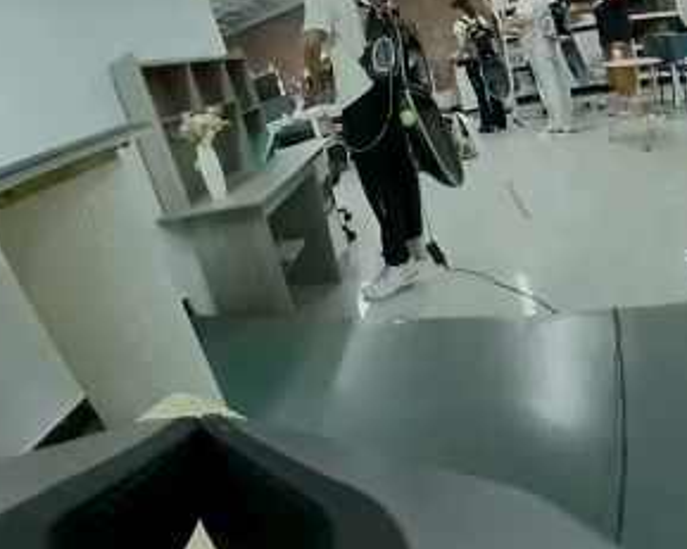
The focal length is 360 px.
<question>is the spot at pixel (24, 276) further away than 100 cm from cam
Yes or no?</question>
<answer>No.</answer>
<question>Which is further off, the spot at pixel (367, 409) or the spot at pixel (350, 355)?</question>
<answer>The spot at pixel (350, 355) is the more distant one.</answer>
<question>How far away from the viewer does the spot at pixel (400, 257) sit? Roughly is fine.</question>
<answer>I'd estimate 177 cm.</answer>
<question>Which is closer to the camera if you compare the spot at pixel (155, 219) and the spot at pixel (255, 124)?</question>
<answer>The spot at pixel (155, 219), by the look of it.</answer>
<question>Give the depth of the spot at pixel (452, 264) relative to the camera. Roughly is fine.</question>
<answer>Around 197 cm.</answer>
<question>need distance the spot at pixel (452, 264) to the spot at pixel (400, 257)
Roughly is fine.</question>
<answer>About 36 cm.</answer>
